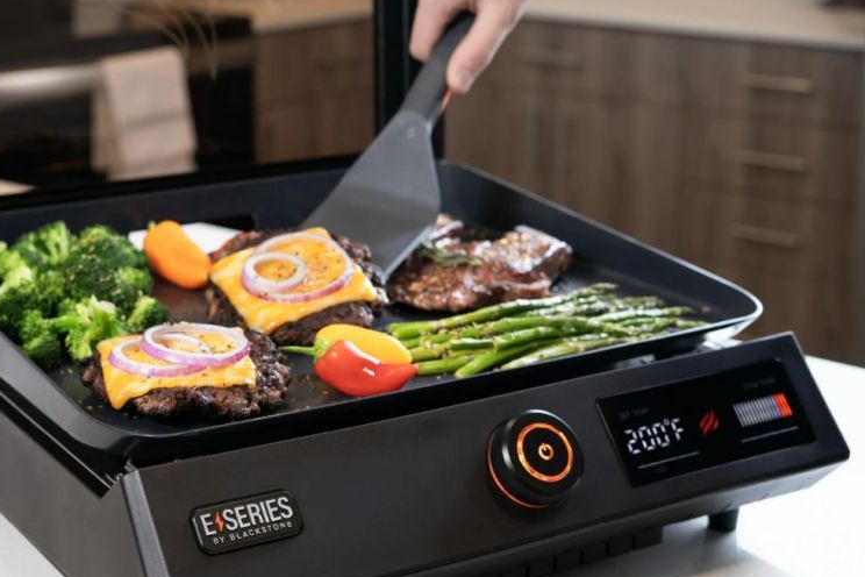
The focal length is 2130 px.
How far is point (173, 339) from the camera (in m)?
1.258
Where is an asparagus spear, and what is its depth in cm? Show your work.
Position in the image: (491, 312)
Endpoints: (393, 333), (614, 286)
Span in the image = sqrt((614 - 393)^2 + (333 - 286)^2) = 226 px
Physical span: about 14.3 cm
Depth = focal length * physical span / span in the image = 2130 * 14.3 / 226 = 134.8 cm
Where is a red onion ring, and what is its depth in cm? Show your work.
Position in the image: (312, 293)
Endpoints: (243, 270), (352, 266)
Span in the image = sqrt((352 - 243)^2 + (270 - 266)^2) = 109 px
Physical span: about 7.0 cm
Depth = focal length * physical span / span in the image = 2130 * 7.0 / 109 = 136.8 cm
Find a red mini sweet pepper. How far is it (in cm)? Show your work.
Position in the image: (360, 371)
Endpoints: (316, 362), (409, 379)
Span in the image = sqrt((409 - 316)^2 + (379 - 362)^2) = 95 px
Physical span: about 5.6 cm
Depth = focal length * physical span / span in the image = 2130 * 5.6 / 95 = 125.6 cm
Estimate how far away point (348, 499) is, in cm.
116.8
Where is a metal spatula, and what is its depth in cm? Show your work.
Position in the image: (397, 171)
Endpoints: (364, 243), (462, 15)
Span in the image = sqrt((462 - 364)^2 + (243 - 15)^2) = 248 px
Physical span: about 17.7 cm
Depth = focal length * physical span / span in the image = 2130 * 17.7 / 248 = 152.0 cm
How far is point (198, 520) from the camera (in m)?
1.135
